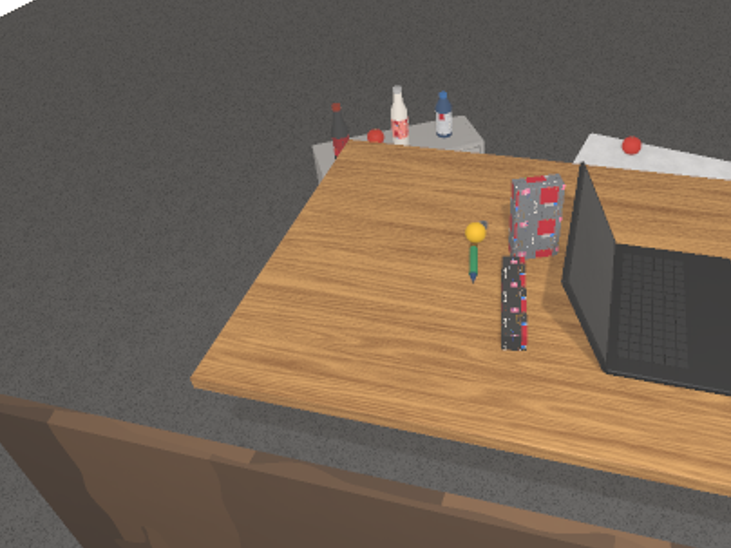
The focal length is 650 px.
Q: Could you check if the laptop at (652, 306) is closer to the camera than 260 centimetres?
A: yes
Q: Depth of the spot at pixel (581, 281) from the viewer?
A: 100.3 centimetres
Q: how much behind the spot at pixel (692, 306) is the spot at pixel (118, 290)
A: 156.8 centimetres
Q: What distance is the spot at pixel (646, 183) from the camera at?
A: 140.1 centimetres
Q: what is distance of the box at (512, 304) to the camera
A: 112.5 centimetres
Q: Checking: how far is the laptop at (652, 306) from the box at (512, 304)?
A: 25.2 centimetres
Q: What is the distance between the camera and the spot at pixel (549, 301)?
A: 117.5 centimetres
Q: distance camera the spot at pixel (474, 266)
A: 124.0 centimetres
